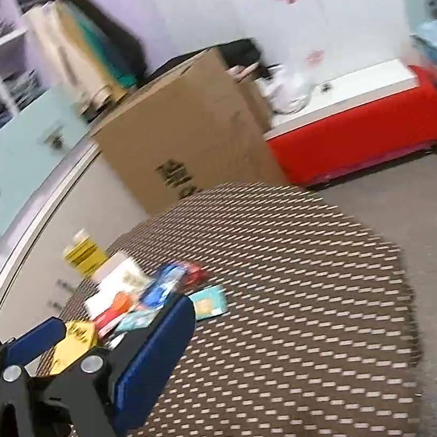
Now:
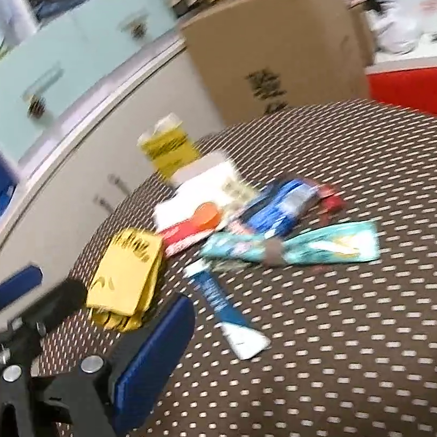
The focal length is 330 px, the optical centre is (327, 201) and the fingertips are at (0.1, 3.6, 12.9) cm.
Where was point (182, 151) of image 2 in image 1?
[94, 257]
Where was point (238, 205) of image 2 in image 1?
[137, 291]
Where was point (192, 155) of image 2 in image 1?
[103, 259]
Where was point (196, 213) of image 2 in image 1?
[114, 302]
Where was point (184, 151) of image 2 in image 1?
[96, 256]
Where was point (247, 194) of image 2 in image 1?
[142, 281]
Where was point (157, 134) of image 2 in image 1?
[75, 246]
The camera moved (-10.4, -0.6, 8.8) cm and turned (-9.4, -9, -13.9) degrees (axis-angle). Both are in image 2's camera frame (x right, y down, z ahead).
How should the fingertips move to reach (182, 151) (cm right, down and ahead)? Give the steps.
Same point in image 1: (94, 257)
Lens distortion: too large to triangulate
Depth by eye ≈ 31.7 cm
Right of the camera ≈ -15.1 cm
Down from the camera ≈ -5.2 cm
Offset = (right, down, depth) − fingertips = (-15.1, -5.2, 31.7) − (0.1, 3.6, 12.9) = (-15.2, -8.8, 18.8) cm
Between the fingers? no
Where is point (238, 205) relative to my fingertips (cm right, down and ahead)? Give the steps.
Same point in image 1: (137, 291)
Lens distortion: too large to triangulate
Depth by eye ≈ 29.9 cm
Right of the camera ≈ -8.3 cm
Down from the camera ≈ 0.4 cm
Offset = (right, down, depth) − fingertips = (-8.3, 0.4, 29.9) − (0.1, 3.6, 12.9) = (-8.4, -3.2, 17.0) cm
Between the fingers? no
